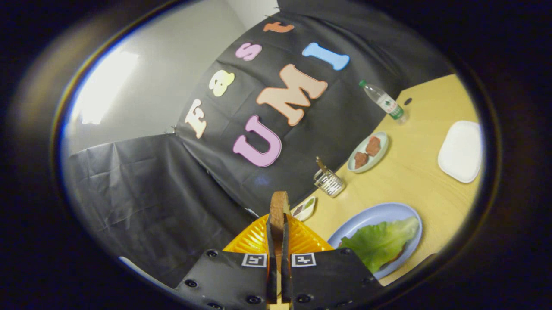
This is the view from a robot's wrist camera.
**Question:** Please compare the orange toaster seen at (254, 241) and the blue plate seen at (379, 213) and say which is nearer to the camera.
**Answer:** orange toaster

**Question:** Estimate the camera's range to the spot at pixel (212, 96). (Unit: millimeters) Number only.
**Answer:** 950

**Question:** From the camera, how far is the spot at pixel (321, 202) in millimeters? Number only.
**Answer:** 541

